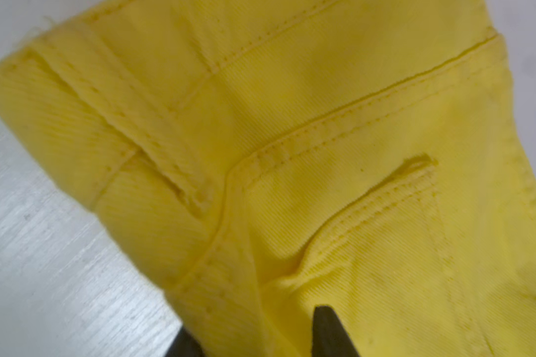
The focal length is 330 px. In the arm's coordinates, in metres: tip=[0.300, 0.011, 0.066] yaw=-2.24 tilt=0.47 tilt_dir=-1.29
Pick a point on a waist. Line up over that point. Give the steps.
Waist: at (253, 108)
Going straight down, the gripper lands at: (223, 245)
Gap right in the picture ~ 0.012 m
Gap up in the picture ~ 0.057 m
Picture right, in the arm's axes = (cos(yaw), sin(yaw)) = (cos(-2.24), sin(-2.24)) = (-0.620, -0.784)
Picture up, in the arm's axes = (-sin(yaw), cos(yaw)) = (0.784, -0.620)
Move = gap right * picture right + gap up * picture up = 0.012 * (-0.620, -0.784) + 0.057 * (0.784, -0.620) = (0.037, -0.045) m
Target = tip + move = (0.300, 0.011) + (0.037, -0.045) = (0.337, -0.034) m
Length of the move = sqrt(0.037**2 + (-0.045)**2) = 0.058 m
Lined up already (within 0.02 m)? 0.058 >= 0.02, so no
